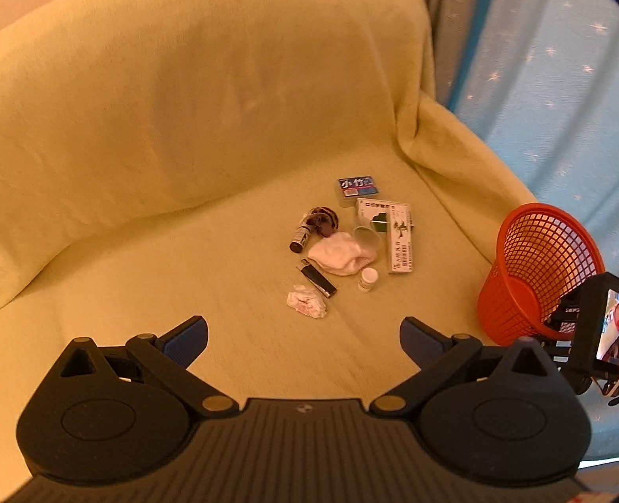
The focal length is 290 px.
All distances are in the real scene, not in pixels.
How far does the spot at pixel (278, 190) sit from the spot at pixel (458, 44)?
21.0 in or so.

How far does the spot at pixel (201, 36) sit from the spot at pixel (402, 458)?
16.4 in or so.

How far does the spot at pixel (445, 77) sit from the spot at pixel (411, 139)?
7.1 in or so.

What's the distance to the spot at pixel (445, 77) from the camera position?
21.1 in or so.

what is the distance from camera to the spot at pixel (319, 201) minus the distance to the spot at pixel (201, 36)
Roughly 11.2 in farther from the camera.

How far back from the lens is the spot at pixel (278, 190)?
I'd estimate 22.3 in.

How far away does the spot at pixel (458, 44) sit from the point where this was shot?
Approximately 18.7 in.

